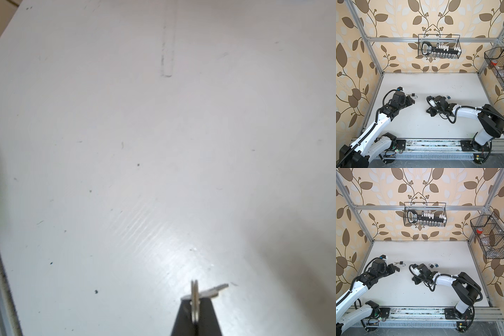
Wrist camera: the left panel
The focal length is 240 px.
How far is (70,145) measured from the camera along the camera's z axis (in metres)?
0.265

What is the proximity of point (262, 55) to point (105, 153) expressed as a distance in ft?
0.516

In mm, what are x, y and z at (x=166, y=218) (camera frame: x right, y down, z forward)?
(0, 36, 181)

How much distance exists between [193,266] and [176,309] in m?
0.030

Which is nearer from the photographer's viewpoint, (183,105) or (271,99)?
(271,99)

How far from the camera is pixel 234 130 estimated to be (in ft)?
0.550

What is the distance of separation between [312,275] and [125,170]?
159mm

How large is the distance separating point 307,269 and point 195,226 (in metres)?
0.074

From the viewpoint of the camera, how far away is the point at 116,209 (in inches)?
8.27

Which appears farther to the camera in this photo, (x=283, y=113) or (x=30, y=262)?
(x=30, y=262)

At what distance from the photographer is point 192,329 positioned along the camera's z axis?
74mm

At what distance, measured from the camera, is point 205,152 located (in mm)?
176

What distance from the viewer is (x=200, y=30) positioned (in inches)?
8.10

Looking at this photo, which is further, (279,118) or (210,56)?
(210,56)

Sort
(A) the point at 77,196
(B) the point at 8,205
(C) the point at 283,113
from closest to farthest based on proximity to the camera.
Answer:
(C) the point at 283,113
(A) the point at 77,196
(B) the point at 8,205

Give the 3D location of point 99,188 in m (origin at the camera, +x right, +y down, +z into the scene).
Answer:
(-0.062, 0.018, 0.228)

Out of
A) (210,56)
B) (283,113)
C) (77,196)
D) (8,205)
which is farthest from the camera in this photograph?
(8,205)

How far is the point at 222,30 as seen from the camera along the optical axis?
0.193 metres

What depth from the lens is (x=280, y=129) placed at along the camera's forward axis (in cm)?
15.0

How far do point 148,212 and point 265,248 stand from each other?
0.092 metres

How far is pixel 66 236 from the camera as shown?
0.236m

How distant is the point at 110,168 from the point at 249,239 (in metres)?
0.138

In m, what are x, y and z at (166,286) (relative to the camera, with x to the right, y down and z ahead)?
(0.000, 0.079, 0.169)
